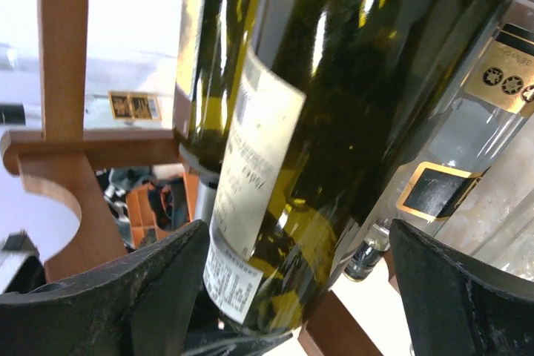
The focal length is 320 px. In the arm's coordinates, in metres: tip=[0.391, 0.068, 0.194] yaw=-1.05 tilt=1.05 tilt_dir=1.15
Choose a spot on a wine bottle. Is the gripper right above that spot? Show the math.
Wine bottle: at (216, 21)
Where the gripper would land: (299, 224)
Offset right in the image ≈ -0.042 m
Offset up in the image ≈ 0.098 m
Image right, in the arm's axes = (cos(yaw), sin(yaw)) = (cos(-1.05), sin(-1.05)) = (0.498, -0.867)
Image up, in the arm's axes = (-sin(yaw), cos(yaw)) = (0.867, 0.498)
Move = offset right * image right + offset up * image up = -0.042 * (0.498, -0.867) + 0.098 * (0.867, 0.498) = (0.064, 0.085) m
New position = tip + move = (0.391, 0.068) + (0.064, 0.085) = (0.455, 0.153) m
Distance to move = sqrt(0.064^2 + 0.085^2) = 0.106 m
Lined up (within 0.02 m)? 0.106 >= 0.02, so no
